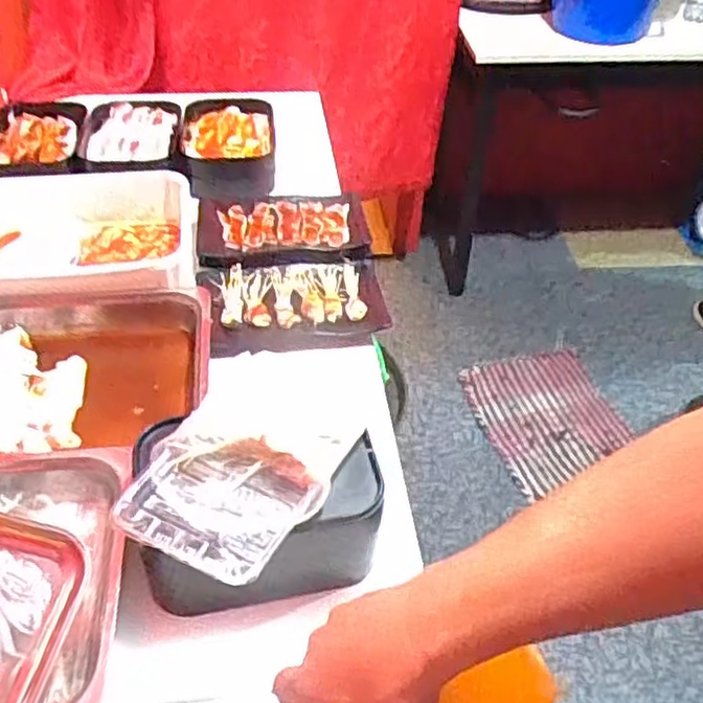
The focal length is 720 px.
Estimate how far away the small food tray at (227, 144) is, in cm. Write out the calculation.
Edge pixels: (226, 98), (226, 201)
True size ≈ 17.5 cm
Apparent size = 201 − 98 = 103 px
Distance = focal length × true size ÷ apparent size = 720 × 17.5 ÷ 103 = 122.3 cm
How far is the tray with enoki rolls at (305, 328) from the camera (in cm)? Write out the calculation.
Edge pixels: (211, 314), (384, 298)
True size ≈ 23.2 cm
Apparent size = √((384 − 211)² + (314 − 298)²) = 174 px
Distance = focal length × true size ÷ apparent size = 720 × 23.2 ÷ 174 = 96.0 cm
